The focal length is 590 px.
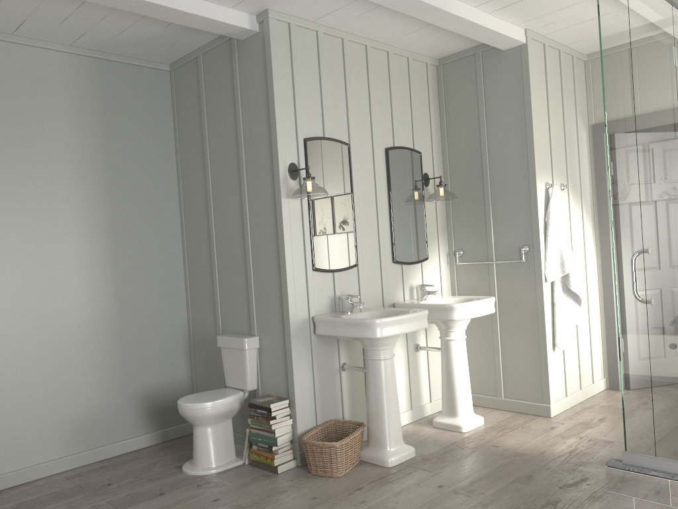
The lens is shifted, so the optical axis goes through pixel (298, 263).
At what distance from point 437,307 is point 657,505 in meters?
2.00

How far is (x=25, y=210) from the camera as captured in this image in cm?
368

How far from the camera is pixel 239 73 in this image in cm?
380

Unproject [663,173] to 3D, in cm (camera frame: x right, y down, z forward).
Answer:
(123, -30, 197)

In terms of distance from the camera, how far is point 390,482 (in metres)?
3.23

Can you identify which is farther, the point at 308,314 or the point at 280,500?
the point at 308,314

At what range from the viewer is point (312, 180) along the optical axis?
138 inches

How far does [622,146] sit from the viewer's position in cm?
206

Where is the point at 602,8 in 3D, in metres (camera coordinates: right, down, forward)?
(1.08, -0.91, 2.08)

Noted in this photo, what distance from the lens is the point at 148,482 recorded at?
11.4 feet

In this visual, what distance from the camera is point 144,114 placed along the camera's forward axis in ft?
14.0

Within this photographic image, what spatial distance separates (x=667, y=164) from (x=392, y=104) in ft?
8.35

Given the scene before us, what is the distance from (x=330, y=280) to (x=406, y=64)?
72.8 inches

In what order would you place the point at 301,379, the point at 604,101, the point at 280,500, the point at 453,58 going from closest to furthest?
the point at 604,101 < the point at 280,500 < the point at 301,379 < the point at 453,58

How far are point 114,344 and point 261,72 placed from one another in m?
2.07

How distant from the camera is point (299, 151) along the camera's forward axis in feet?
12.0

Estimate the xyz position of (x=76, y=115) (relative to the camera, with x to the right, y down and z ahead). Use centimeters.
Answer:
(-148, -99, 392)

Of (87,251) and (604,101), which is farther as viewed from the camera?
(87,251)

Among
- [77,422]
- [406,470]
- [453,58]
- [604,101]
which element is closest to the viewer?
[604,101]

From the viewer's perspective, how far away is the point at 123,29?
3.68m

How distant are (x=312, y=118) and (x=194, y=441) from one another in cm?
217

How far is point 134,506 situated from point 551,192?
353 centimetres

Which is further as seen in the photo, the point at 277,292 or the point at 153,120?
the point at 153,120
